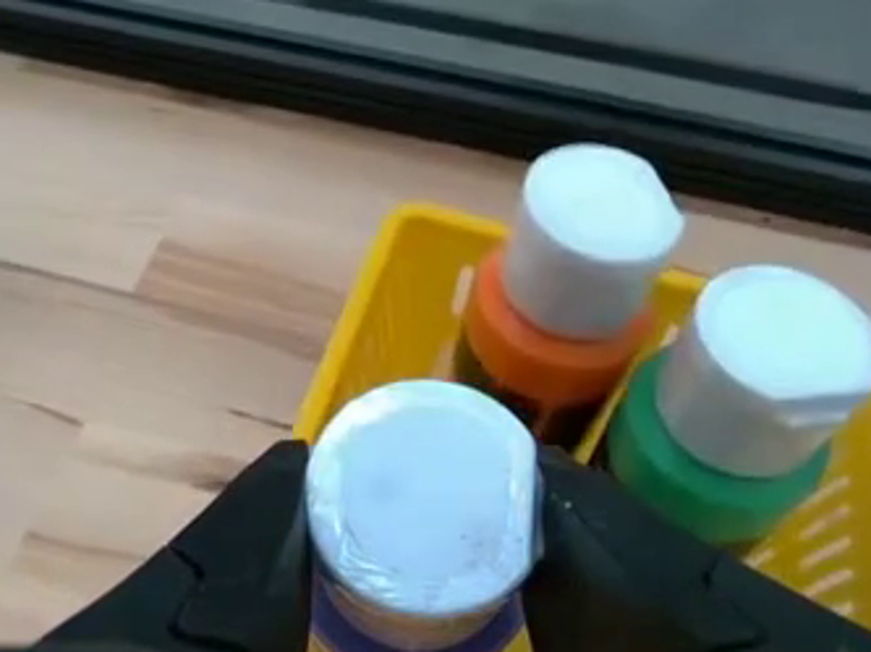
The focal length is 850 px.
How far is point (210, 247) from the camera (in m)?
0.264
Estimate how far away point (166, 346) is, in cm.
24.2
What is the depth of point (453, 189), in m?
0.282
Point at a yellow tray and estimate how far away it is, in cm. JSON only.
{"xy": [838, 553], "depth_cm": 17.1}
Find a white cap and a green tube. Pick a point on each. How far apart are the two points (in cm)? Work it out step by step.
White cap: pixel (772, 357), depth ~ 12.1 cm
Green tube: pixel (720, 504), depth ~ 13.3 cm
Difference across the image ~ 2.3 cm
Depth difference = 13.3 - 12.1 = 1.2 cm
Straight-line distance = sqrt(difference across the image**2 + depth difference**2) = sqrt(2.3**2 + 1.2**2) = 2.6 cm
